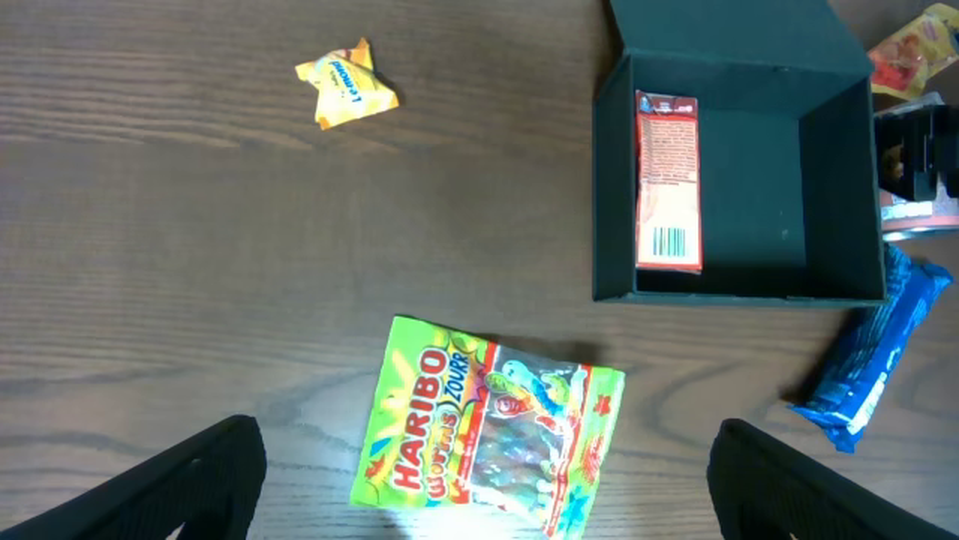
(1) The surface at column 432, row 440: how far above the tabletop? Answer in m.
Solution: 0.028
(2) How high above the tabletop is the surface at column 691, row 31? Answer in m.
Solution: 0.068
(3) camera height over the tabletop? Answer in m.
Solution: 0.405
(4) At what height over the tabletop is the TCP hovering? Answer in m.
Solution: 0.306
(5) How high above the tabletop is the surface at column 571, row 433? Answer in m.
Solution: 0.035
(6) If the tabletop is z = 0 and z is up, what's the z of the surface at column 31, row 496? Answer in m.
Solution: 0.000
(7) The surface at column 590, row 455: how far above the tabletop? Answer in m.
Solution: 0.033
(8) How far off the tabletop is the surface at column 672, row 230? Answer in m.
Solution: 0.047
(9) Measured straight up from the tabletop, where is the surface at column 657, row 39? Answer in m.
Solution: 0.074
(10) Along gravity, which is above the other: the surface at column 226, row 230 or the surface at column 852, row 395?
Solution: surface at column 852, row 395
